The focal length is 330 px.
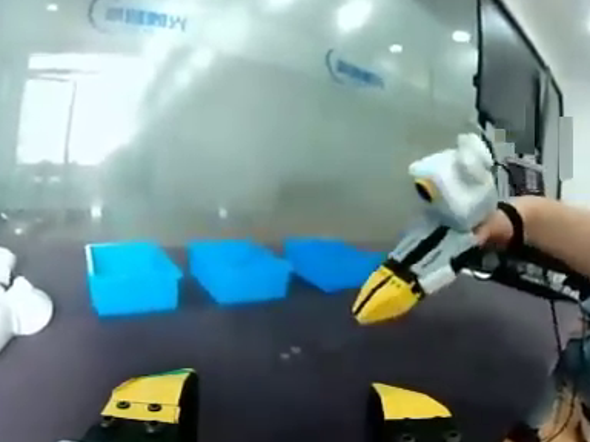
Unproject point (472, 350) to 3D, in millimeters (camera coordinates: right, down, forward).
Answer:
(227, 160, 344)

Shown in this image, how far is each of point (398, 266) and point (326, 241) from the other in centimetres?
37.9

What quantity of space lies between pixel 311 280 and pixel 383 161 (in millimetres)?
643

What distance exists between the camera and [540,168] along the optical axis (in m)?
1.340

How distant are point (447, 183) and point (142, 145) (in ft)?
2.028

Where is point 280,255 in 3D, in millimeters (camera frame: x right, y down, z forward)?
(-33, 79, 745)

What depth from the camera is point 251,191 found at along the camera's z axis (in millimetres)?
817

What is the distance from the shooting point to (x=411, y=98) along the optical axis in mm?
1089

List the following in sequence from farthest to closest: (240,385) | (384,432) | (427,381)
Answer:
(427,381), (240,385), (384,432)

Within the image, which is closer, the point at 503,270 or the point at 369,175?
the point at 503,270

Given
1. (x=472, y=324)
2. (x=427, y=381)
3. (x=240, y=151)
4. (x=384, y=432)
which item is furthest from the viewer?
(x=240, y=151)

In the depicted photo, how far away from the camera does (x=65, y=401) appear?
17.8 centimetres

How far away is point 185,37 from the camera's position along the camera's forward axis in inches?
25.25

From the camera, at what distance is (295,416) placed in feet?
0.732

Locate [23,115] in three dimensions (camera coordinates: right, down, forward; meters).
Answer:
(-0.562, -0.232, 0.481)

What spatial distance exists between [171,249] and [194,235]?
0.082 metres

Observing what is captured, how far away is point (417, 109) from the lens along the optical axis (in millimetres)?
1115

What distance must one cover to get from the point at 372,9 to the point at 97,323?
115.1cm

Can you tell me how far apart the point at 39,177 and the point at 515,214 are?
806mm

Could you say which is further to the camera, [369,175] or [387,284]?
[369,175]

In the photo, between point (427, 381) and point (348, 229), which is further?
point (348, 229)

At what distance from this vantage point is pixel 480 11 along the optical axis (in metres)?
0.650

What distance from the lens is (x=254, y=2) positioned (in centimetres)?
70.9
